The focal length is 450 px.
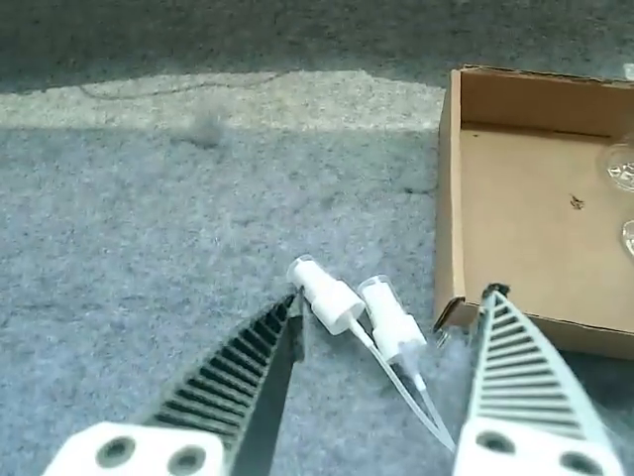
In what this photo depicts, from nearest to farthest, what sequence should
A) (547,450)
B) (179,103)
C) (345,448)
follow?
(547,450) < (345,448) < (179,103)

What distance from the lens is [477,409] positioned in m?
0.084

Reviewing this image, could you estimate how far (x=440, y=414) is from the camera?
21.3 centimetres

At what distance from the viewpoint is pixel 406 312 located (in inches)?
9.33

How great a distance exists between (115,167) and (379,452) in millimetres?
231

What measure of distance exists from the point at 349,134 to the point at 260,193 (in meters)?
0.075

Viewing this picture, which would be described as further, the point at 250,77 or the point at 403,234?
the point at 250,77

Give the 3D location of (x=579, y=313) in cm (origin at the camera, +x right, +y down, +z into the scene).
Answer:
(13.7, 4.0, 23.4)

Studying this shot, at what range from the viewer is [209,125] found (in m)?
0.307

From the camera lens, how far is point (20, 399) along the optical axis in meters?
0.220

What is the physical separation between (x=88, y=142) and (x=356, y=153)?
179mm

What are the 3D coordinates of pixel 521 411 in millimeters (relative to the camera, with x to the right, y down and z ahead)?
(37, 32, 82)

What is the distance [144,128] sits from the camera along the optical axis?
30.7 centimetres

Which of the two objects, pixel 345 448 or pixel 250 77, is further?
pixel 250 77

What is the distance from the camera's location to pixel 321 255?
0.255m

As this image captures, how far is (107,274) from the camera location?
253 millimetres

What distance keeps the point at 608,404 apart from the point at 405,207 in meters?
0.141

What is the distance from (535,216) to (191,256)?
0.660 feet

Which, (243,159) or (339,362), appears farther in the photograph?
(243,159)

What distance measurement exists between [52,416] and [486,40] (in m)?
0.373

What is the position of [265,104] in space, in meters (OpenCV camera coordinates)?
(-0.035, -0.093, 0.316)

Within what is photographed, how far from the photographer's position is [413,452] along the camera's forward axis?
0.672ft

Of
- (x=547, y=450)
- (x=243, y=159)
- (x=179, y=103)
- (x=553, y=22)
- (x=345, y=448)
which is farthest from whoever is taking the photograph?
(x=553, y=22)
